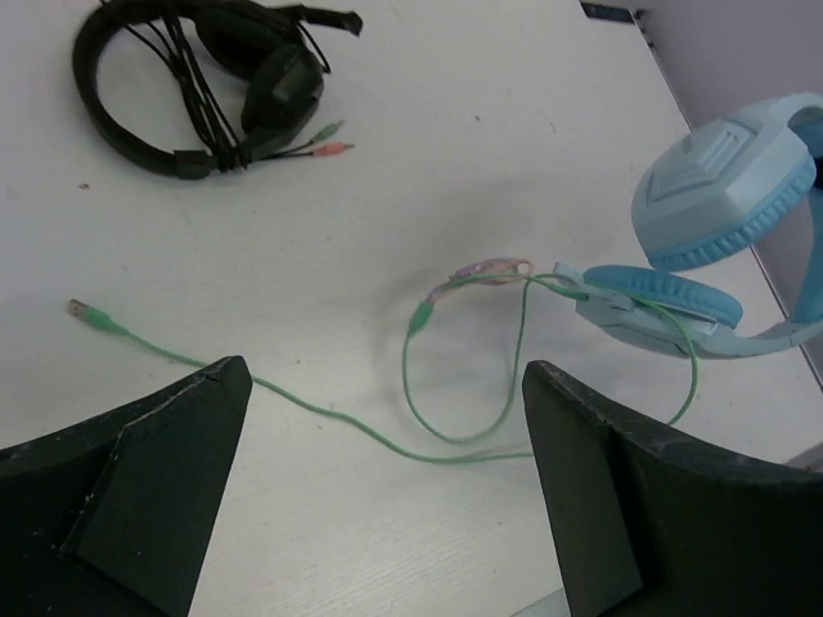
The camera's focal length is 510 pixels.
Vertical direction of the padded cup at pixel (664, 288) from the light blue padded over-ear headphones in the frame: down
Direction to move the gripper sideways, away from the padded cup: left.
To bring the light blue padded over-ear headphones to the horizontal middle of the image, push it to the left.
